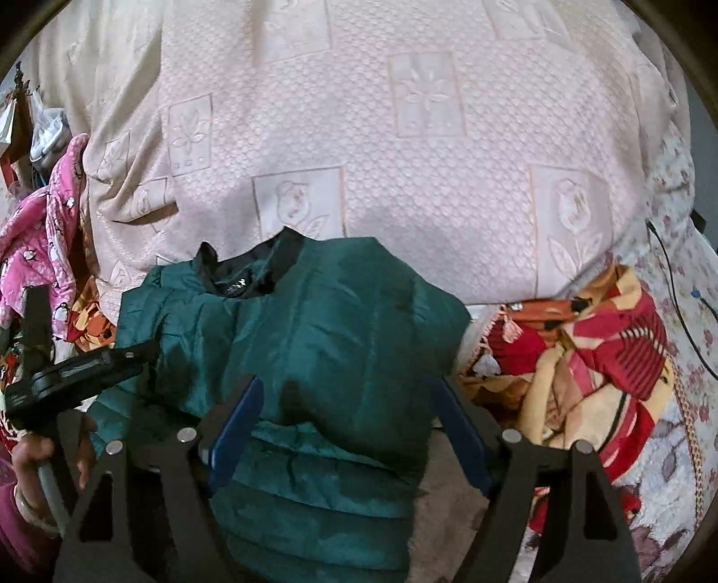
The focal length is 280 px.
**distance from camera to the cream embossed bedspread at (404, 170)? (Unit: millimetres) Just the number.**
278

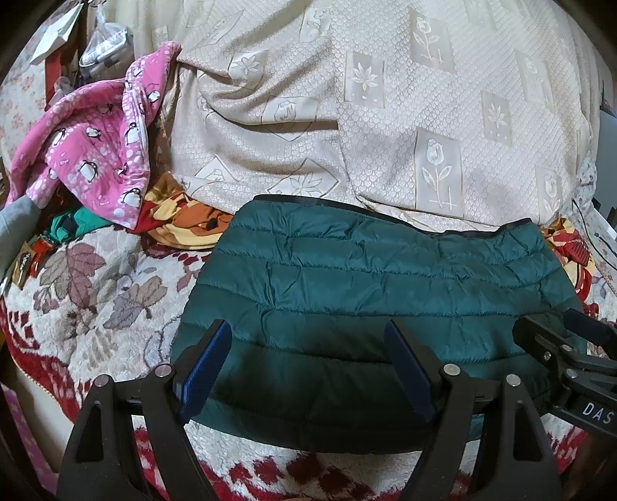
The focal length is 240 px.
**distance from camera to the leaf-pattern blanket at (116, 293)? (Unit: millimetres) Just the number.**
328

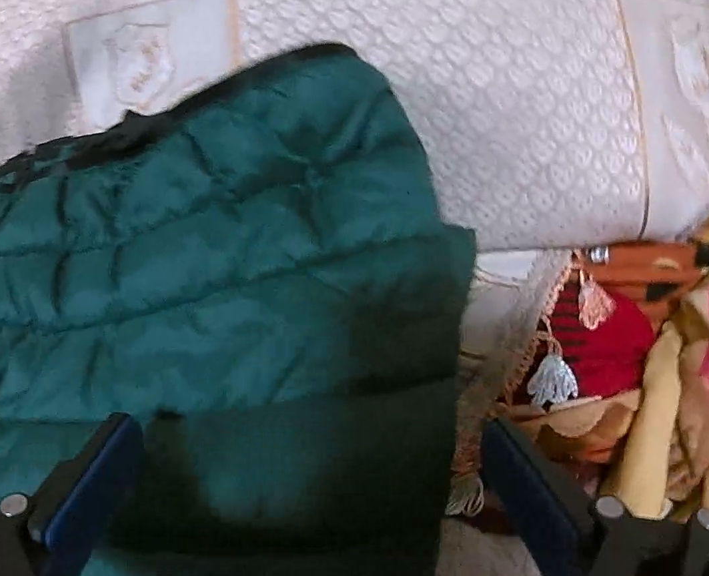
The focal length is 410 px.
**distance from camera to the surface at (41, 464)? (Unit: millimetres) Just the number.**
113

